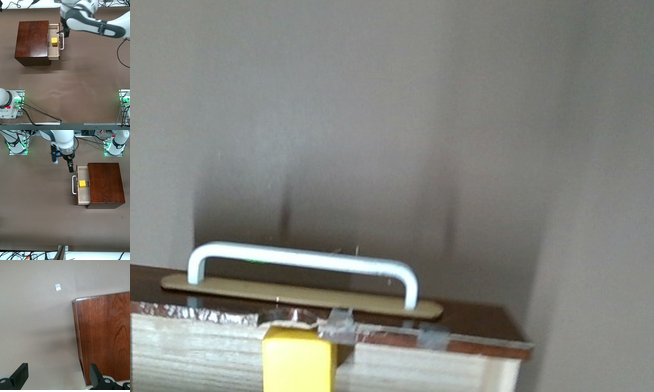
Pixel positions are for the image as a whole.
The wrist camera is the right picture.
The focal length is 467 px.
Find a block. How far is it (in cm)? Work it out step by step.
Location: (298, 364)
Endpoints: (262, 363), (336, 368)
Span in pixels = sqrt((336 - 262)**2 + (368 - 363)**2) = 74 px
Physical span ~ 5.4 cm
Depth = focal length * physical span / span in pixels = 467 * 5.4 / 74 = 34.1 cm
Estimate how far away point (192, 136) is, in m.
0.46
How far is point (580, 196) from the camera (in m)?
0.46
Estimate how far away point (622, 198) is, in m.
0.46
